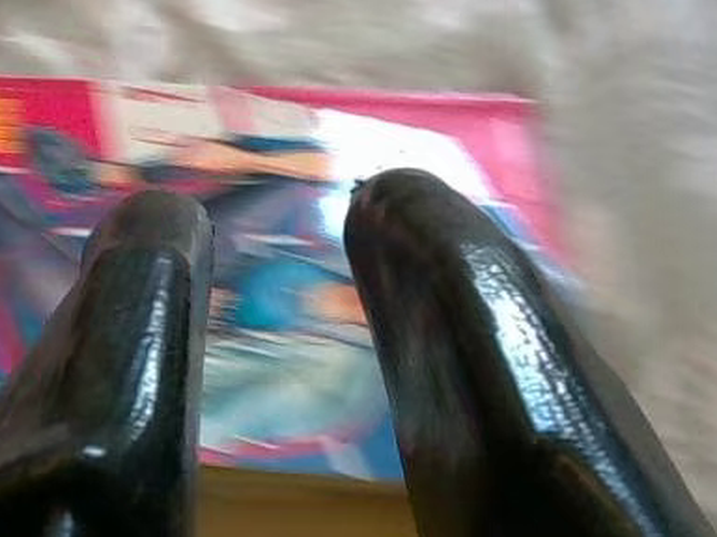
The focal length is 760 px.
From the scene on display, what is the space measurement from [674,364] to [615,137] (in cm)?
9.2

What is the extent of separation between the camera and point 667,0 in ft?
1.075

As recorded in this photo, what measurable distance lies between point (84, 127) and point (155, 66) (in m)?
0.049

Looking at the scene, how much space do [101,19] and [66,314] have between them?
0.271 meters

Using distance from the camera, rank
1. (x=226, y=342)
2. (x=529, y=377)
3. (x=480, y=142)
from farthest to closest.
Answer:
(x=480, y=142)
(x=226, y=342)
(x=529, y=377)

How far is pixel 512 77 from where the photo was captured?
291 mm

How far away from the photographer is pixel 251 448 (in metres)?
0.182

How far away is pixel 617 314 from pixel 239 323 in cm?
11.0

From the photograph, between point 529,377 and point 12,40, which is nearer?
point 529,377

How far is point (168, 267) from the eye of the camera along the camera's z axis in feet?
0.233

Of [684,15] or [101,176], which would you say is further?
[684,15]

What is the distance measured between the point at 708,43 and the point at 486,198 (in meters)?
0.137

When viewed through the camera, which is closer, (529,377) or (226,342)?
(529,377)

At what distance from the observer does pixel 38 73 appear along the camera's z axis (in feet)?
0.907

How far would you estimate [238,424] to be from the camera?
18.5 cm

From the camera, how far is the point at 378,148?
0.254 meters

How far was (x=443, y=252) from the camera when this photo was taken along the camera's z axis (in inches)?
2.86

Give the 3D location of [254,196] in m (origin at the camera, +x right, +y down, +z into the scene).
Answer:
(-0.033, -0.023, 0.235)

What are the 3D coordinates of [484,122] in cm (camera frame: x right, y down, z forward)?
(4.3, -5.1, 26.7)

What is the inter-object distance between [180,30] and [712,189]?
0.680 ft

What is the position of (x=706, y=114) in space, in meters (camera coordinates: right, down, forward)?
(0.125, -0.056, 0.284)

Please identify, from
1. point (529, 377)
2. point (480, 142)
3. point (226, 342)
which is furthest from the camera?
point (480, 142)

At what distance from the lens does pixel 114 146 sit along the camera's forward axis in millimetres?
244
